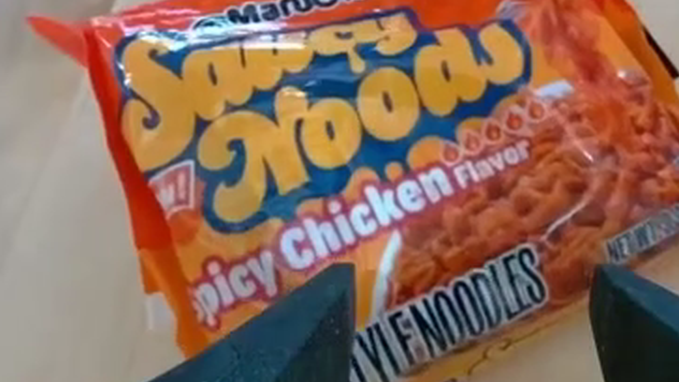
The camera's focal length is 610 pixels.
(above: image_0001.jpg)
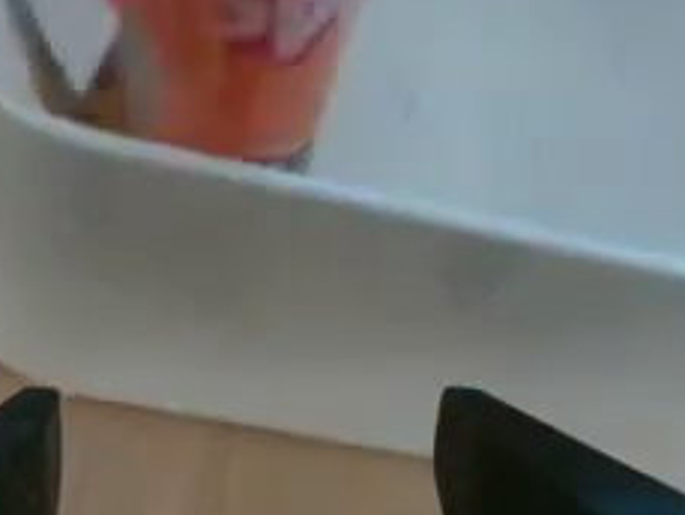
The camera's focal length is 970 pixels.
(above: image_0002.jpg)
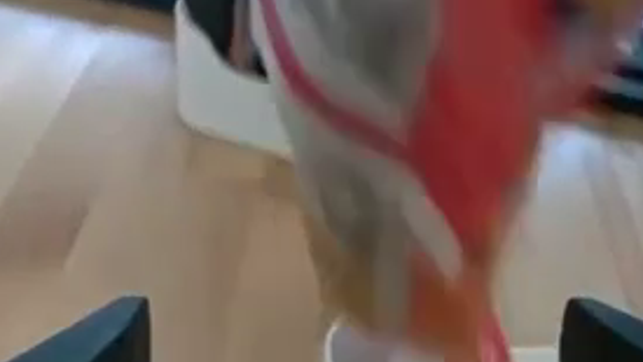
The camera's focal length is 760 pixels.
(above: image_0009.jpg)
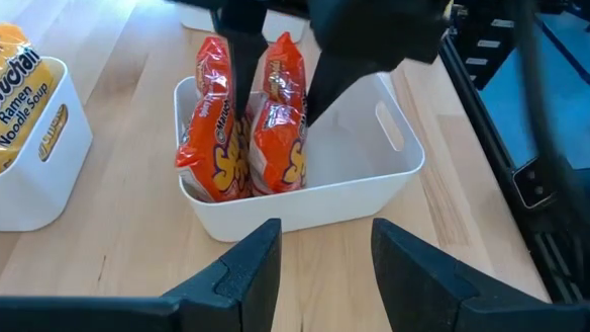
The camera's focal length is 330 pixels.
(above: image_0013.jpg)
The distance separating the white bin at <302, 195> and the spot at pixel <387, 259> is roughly 156 mm.
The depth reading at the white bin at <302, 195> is 245 mm.
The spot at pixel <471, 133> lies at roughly 415 mm from the camera.
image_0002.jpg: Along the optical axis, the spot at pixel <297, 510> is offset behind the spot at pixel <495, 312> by 44 mm.
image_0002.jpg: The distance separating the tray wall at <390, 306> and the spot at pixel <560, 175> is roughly 104 mm.
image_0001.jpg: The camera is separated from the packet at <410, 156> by 126 mm.
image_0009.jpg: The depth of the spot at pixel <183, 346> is 379 mm.
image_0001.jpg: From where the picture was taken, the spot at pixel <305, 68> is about 132 mm away.
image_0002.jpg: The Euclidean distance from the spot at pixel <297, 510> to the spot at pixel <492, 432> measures 70 mm.
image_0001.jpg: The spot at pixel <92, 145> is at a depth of 202 mm.
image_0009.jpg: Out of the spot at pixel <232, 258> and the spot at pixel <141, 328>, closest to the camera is the spot at pixel <141, 328>.
